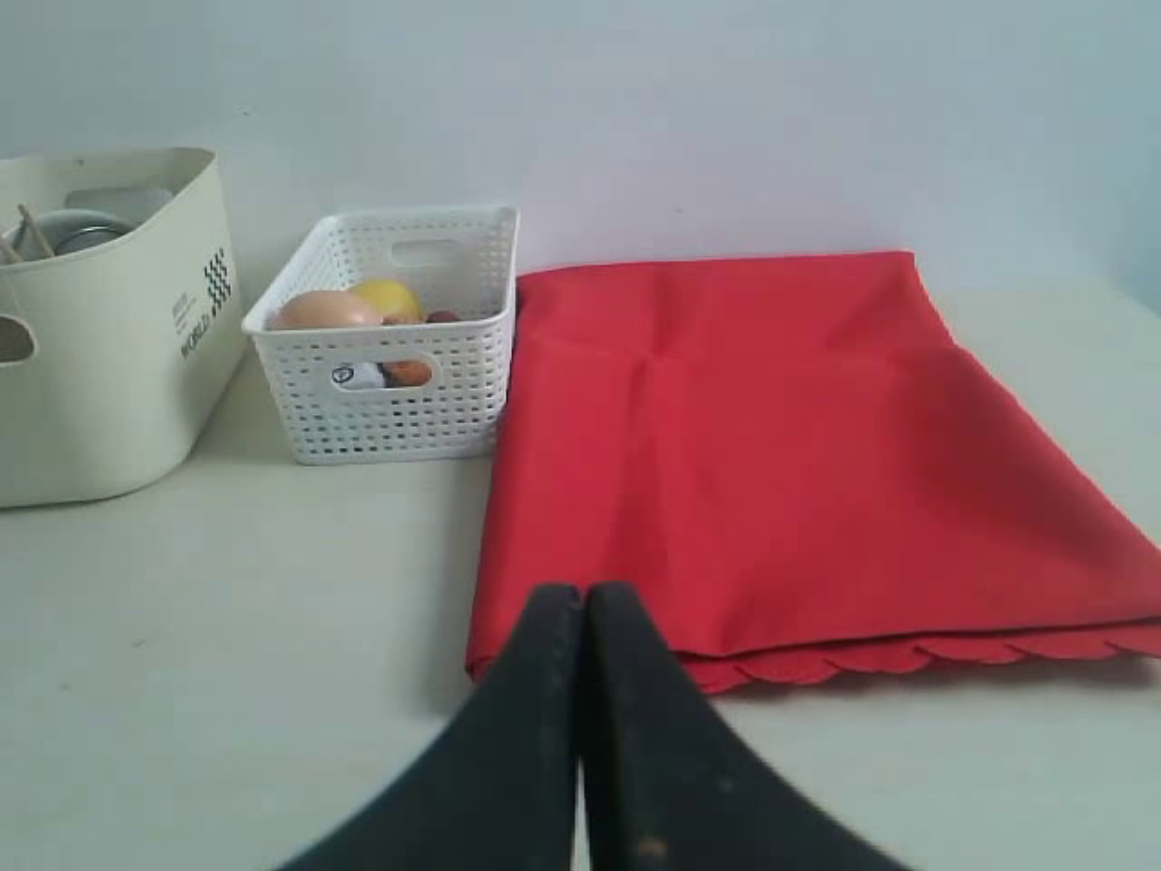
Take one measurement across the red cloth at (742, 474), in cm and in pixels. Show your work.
Physical span ≈ 28.9 cm
Opposite edges: (494, 485), (1072, 461)
Span in pixels = √((1072 − 494)² + (485 − 461)²) = 578 px
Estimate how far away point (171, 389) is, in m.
0.52
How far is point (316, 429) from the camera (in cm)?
51.4
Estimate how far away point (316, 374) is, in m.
0.49
